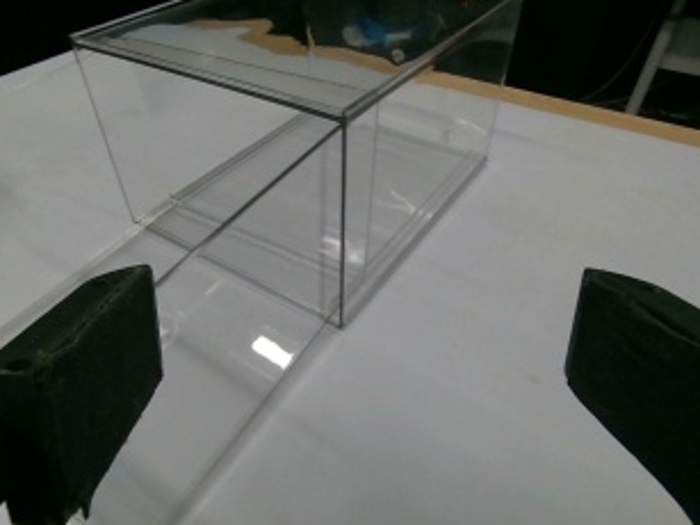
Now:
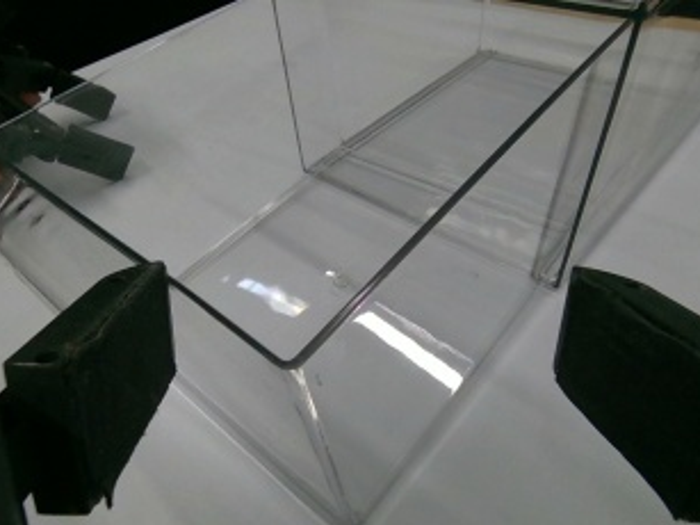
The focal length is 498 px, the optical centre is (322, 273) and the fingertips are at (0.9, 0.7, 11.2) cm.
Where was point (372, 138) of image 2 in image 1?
[201, 190]
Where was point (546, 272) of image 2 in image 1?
[332, 312]
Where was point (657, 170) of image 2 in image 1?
[439, 217]
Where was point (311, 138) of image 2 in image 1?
[137, 192]
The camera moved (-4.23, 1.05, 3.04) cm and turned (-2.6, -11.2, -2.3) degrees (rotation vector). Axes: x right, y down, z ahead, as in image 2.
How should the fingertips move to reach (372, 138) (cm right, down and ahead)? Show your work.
Same point in image 1: (201, 190)
Lens distortion: small
With the camera's turn undone = (201, 190) rotated by (2.6, 11.2, 2.3) degrees = (304, 166)
Shift in x = 304 − 372 = -68 px
Pixels from centre = 304 − 322 = -18 px
Depth = (focal length × move right − pixels from centre × move ahead) ÷ shift = (498 × (-4.23) − (-18) × 3.04) ÷ (-68) = (-2106.54 − (-54.72)) ÷ (-68) = -2051.82 ÷ (-68) = 30.2 cm
Right of the camera = (x − centre x) × depth ÷ focal length = (372 − 322) × 30.2 ÷ 498 = 3.0 cm
Down from the camera = (y − centre y) × depth ÷ focal length = (138 − 273) × 30.2 ÷ 498 = -8.2 cm
Offset = (right, down, depth) − fingertips = (3.0, -8.2, 30.2) − (0.9, 0.7, 11.2) = (2.1, -8.9, 19.0) cm
Between the fingers? no
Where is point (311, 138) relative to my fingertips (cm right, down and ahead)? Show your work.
Same point in image 1: (137, 192)
Lens distortion: small
With the camera's turn undone = (137, 192) rotated by (2.6, 11.2, 2.3) degrees = (244, 168)
Shift in x = 244 − 311 = -67 px
Pixels from centre = 244 − 322 = -78 px
Depth = (focal length × move right − pixels from centre × move ahead) ÷ shift = (498 × (-4.23) − (-78) × 3.04) ÷ (-67) = (-2106.54 − (-237.12)) ÷ (-67) = -1869.42 ÷ (-67) = 27.9 cm
Right of the camera = (x − centre x) × depth ÷ focal length = (311 − 322) × 27.9 ÷ 498 = -0.6 cm
Down from the camera = (y − centre y) × depth ÷ focal length = (138 − 273) × 27.9 ÷ 498 = -7.6 cm
Offset = (right, down, depth) − fingertips = (-0.6, -7.6, 27.9) − (0.9, 0.7, 11.2) = (-1.5, -8.3, 16.7) cm
Between the fingers? no
